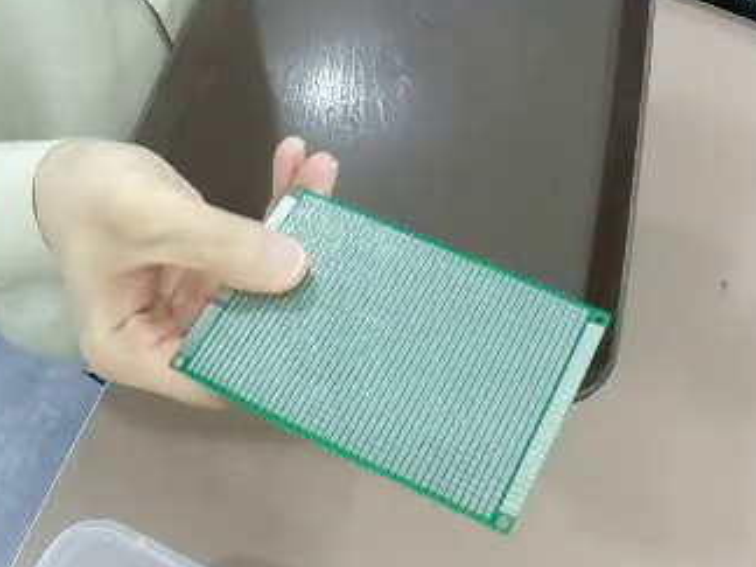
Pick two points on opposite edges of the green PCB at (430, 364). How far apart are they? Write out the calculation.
Actual size ≈ 10.7 cm
Opposite edges: (287, 295), (558, 426)
Size in pixels = sqrt((558 - 287)^2 + (426 - 295)^2) = 301 px
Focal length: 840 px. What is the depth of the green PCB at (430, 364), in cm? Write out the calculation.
Depth = focal length * actual size / size in pixels = 840 * 10.7 / 301 = 29.9 cm
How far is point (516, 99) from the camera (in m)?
0.49
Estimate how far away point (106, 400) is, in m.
0.61
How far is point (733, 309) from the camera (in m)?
0.61
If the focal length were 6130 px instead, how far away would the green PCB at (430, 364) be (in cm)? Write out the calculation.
Depth = focal length * actual size / size in pixels = 6130 * 10.7 / 301 = 217.9 cm
